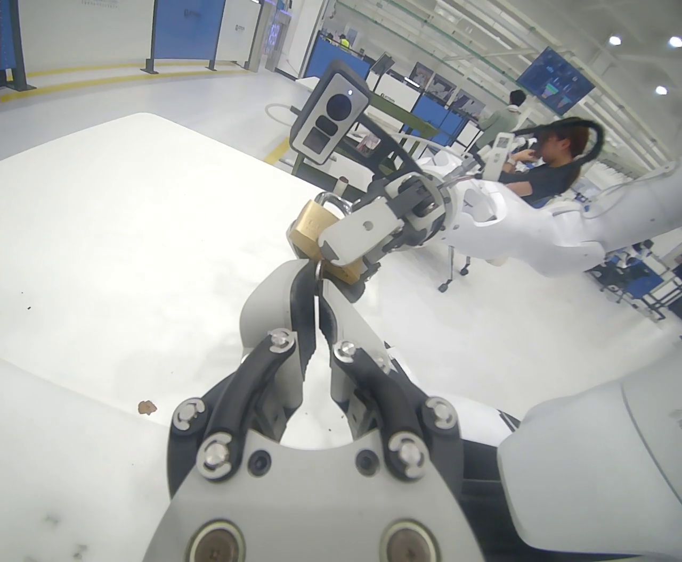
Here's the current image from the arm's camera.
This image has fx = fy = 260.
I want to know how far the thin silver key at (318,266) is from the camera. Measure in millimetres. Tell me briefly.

140 mm.

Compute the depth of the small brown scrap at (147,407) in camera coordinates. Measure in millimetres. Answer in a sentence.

The depth is 204 mm.

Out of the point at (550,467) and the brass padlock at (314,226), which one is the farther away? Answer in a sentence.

The point at (550,467) is deeper.

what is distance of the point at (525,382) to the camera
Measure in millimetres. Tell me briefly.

Somewhere near 1504 mm.

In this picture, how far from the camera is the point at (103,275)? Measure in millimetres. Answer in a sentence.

The point at (103,275) sits about 264 mm away.

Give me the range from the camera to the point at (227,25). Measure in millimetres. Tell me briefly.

3330 mm from the camera.

